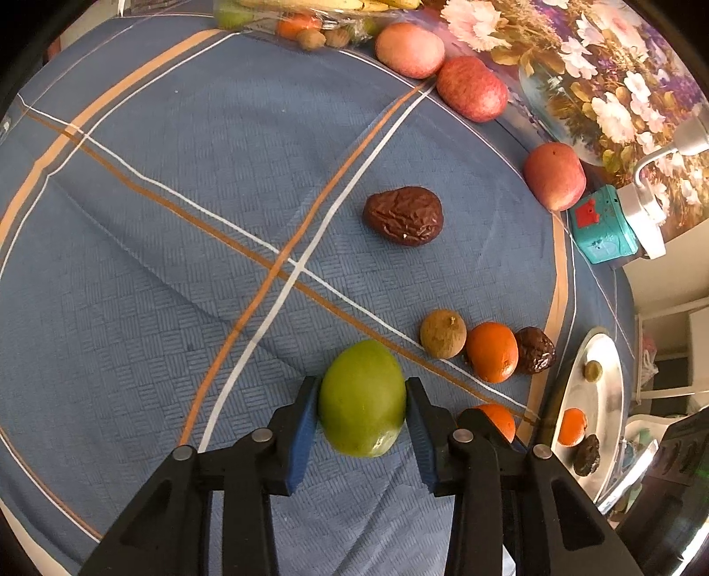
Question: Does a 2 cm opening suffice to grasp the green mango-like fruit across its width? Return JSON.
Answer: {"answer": false}

